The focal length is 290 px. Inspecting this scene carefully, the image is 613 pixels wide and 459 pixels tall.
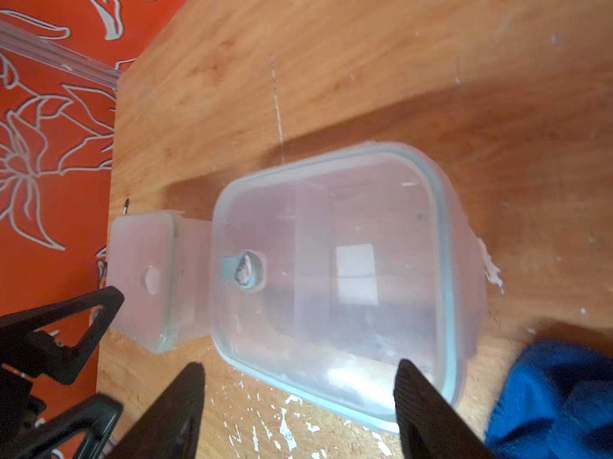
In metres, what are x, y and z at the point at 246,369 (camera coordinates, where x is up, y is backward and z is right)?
(-0.098, -0.223, -0.046)

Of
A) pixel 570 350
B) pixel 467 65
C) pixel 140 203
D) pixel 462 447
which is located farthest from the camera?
pixel 140 203

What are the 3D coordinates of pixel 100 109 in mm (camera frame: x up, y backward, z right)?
(278, -684, -509)

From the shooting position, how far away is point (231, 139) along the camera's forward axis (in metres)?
0.363

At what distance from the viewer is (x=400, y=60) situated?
0.225 metres

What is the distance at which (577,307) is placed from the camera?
0.157 metres

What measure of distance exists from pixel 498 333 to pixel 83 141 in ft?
2.748

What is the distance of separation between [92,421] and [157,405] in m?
0.115

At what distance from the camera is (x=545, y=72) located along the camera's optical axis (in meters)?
0.168

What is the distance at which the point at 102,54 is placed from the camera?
63.7 cm

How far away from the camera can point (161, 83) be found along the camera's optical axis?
51.2 cm

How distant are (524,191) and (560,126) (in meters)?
0.037

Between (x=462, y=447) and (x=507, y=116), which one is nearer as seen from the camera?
(x=462, y=447)

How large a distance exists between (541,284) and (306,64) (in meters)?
0.260

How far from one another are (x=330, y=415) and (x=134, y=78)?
2.292 feet

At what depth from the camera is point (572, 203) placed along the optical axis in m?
0.159

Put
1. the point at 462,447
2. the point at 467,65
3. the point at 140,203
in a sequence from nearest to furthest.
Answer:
the point at 462,447
the point at 467,65
the point at 140,203

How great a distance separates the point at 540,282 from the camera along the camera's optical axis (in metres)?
0.167

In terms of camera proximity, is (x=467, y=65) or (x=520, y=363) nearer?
(x=520, y=363)

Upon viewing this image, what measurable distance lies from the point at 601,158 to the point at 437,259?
0.344 feet

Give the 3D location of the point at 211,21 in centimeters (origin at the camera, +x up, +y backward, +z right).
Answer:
(29.2, -41.3, -14.3)

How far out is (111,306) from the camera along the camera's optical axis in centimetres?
22.8
